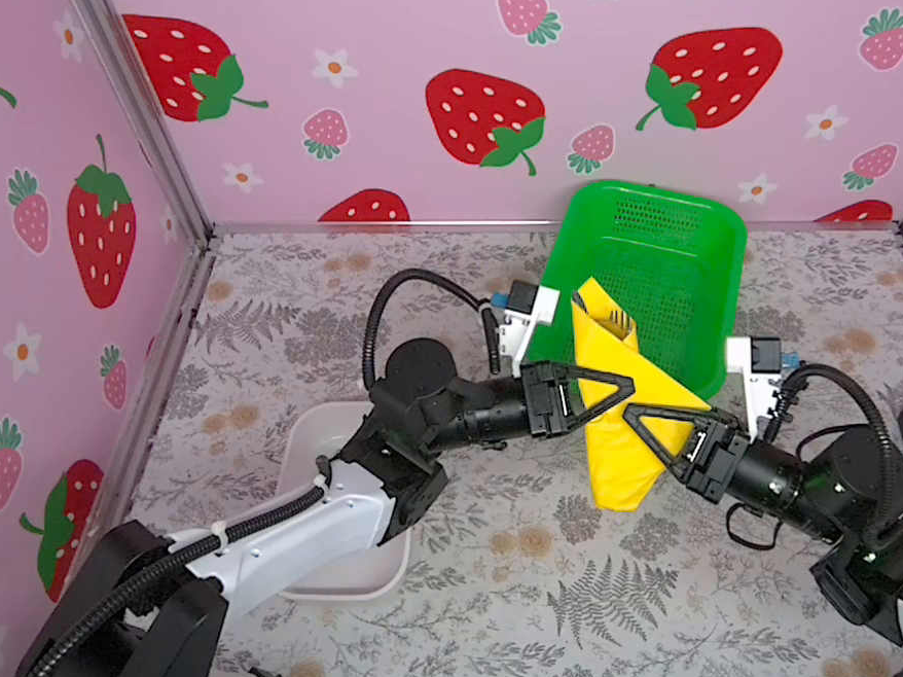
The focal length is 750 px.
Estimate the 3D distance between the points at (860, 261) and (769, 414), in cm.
65.3
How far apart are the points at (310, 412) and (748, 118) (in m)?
0.756
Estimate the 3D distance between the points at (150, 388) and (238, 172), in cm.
35.8
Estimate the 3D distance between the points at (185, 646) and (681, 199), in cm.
93.0
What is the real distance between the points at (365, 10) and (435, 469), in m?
0.631
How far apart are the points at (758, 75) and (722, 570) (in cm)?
67.3
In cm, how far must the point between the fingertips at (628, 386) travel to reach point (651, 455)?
6.7
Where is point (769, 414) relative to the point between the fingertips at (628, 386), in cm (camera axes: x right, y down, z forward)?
11.8, 2.0, -3.6
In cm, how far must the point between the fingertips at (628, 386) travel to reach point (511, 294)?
13.8
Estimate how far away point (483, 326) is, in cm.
68.4
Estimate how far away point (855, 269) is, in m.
1.191
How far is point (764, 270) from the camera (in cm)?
119.1
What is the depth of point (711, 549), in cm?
90.0
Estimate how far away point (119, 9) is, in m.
0.986
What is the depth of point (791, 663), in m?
0.818
